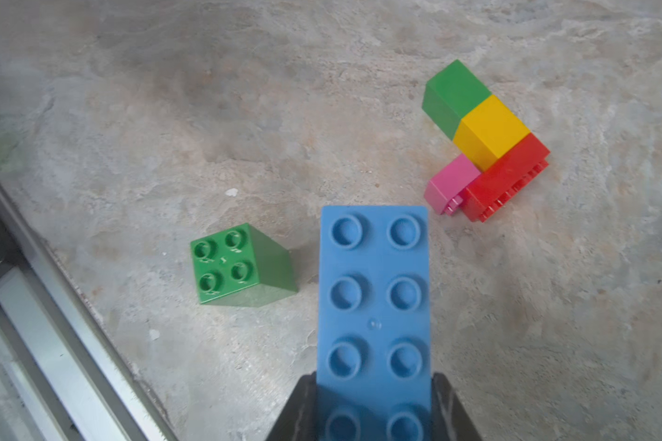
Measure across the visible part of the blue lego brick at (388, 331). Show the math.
Real span ~ 3.2 cm
Edges: (318, 331), (429, 331)
Span in the image = 429 - 318 = 111 px
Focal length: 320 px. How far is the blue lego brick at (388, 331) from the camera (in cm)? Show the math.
Depth = focal length * real span / span in the image = 320 * 3.2 / 111 = 9.2 cm
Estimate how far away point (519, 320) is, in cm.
22.4
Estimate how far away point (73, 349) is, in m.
0.228
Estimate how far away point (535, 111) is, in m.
0.270
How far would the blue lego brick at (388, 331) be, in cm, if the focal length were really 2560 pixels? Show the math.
Depth = focal length * real span / span in the image = 2560 * 3.2 / 111 = 73.8 cm
